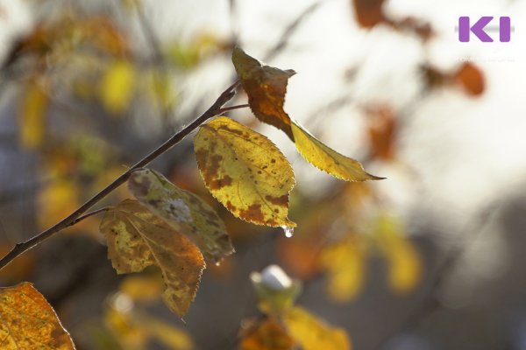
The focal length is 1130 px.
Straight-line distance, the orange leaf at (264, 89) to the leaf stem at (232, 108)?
That's roughly 2.4 centimeters.
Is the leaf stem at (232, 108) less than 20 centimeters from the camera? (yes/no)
No.
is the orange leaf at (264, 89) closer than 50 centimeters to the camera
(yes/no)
Yes.
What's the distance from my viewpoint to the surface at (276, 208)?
Somewhere near 42.7 centimeters.
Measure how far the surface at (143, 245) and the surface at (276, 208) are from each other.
The distance is about 5.3 centimeters.
